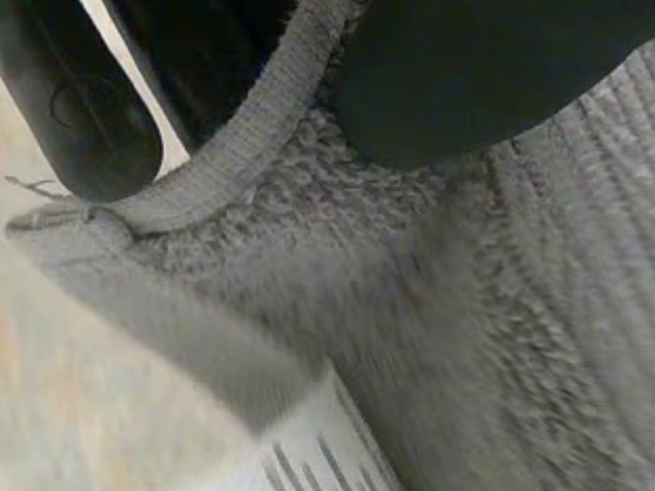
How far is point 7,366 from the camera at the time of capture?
1.783 feet

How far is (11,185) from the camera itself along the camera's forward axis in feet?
1.897

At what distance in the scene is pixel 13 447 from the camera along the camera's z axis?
531 mm

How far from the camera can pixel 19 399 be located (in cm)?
53.9
